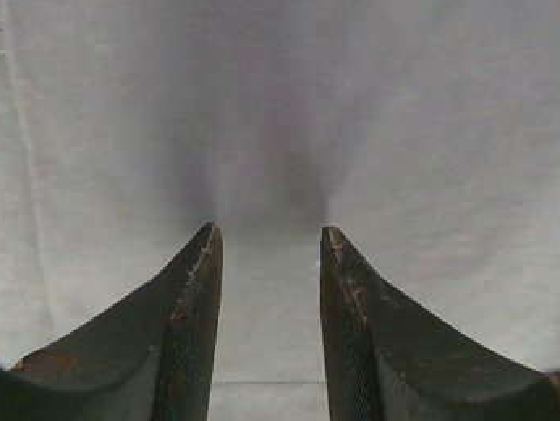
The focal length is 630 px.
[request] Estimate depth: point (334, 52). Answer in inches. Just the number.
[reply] 5.2
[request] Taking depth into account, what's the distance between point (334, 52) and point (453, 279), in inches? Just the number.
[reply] 3.1
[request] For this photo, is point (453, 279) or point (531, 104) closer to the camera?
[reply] point (531, 104)
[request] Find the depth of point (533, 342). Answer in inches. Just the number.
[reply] 7.7
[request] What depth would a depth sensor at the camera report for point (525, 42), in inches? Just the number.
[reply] 5.3
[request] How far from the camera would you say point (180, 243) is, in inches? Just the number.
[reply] 6.3
